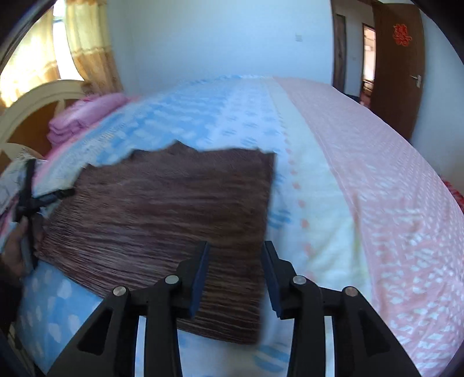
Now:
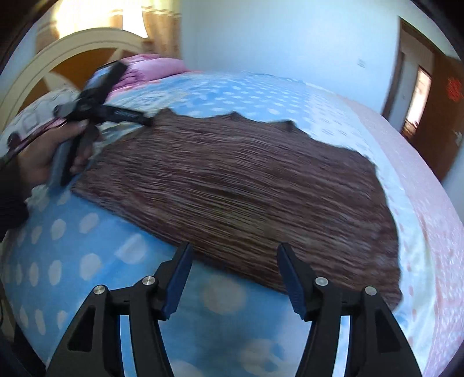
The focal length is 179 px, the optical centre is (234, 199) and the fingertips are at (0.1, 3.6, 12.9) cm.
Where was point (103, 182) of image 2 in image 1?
[50, 246]
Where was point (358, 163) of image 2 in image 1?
[240, 163]
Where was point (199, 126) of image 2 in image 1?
[104, 178]
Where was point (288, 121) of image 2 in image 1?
[176, 143]
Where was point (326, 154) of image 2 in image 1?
[200, 166]
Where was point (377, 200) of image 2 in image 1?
[249, 204]
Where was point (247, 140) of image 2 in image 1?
[129, 182]
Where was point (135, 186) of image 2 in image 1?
[63, 245]
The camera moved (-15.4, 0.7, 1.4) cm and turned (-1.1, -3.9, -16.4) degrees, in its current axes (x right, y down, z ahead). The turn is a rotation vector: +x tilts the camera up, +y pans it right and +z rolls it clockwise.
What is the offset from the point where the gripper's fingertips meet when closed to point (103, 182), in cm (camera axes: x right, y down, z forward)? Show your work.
Same point in image 1: (50, 246)
Lens distortion: too large to triangulate
Depth ≈ 18.6 cm
Right of the camera ≈ -17.1 cm
Down from the camera ≈ -2.2 cm
Offset = (right, down, depth) - fingertips = (-17.1, -2.2, 18.6) - (0.1, 3.6, 12.9) = (-17.2, -5.8, 5.7) cm
If I closed now, would that point be between the fingertips? no
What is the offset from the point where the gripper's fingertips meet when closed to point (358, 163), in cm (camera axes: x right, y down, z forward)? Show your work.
Same point in image 1: (240, 163)
Lens distortion: too large to triangulate
Depth ≈ 22.5 cm
Right of the camera ≈ 19.4 cm
Down from the camera ≈ -5.5 cm
Offset = (right, down, depth) - fingertips = (19.4, -5.5, 22.5) - (0.1, 3.6, 12.9) = (19.3, -9.1, 9.6) cm
If I closed now, would that point be between the fingertips? no
